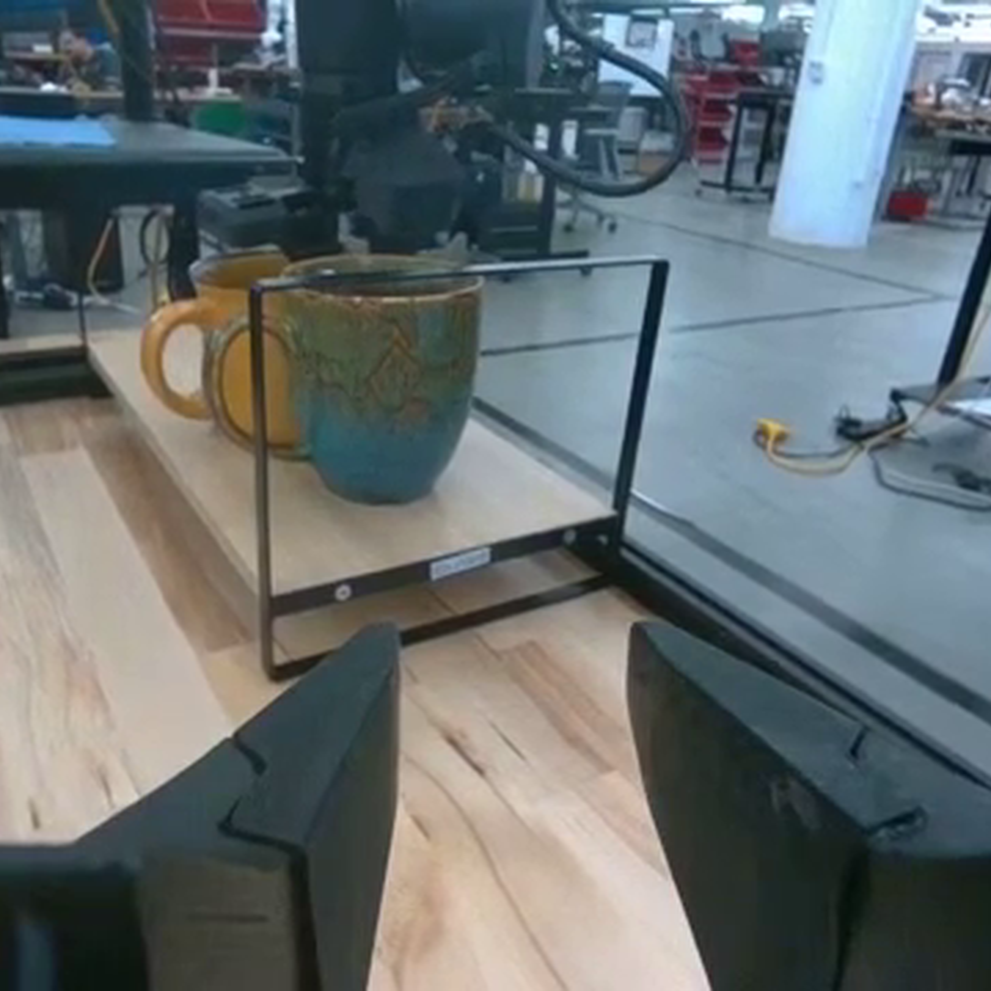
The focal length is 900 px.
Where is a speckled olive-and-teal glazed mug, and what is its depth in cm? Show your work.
Pixel: (386, 334)
Edges: (293, 379), (472, 379)
Size in pixels = 472 - 293 = 179 px
True size ≈ 9.0 cm
Depth = focal length · true size / size in pixels = 900 · 9.0 / 179 = 45.3 cm
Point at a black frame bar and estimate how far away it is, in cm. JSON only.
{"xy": [595, 538], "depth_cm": 49.0}
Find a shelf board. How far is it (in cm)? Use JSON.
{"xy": [502, 496], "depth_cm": 49.9}
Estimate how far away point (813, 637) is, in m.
2.043
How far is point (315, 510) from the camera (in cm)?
46.7
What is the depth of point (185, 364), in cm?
56.6
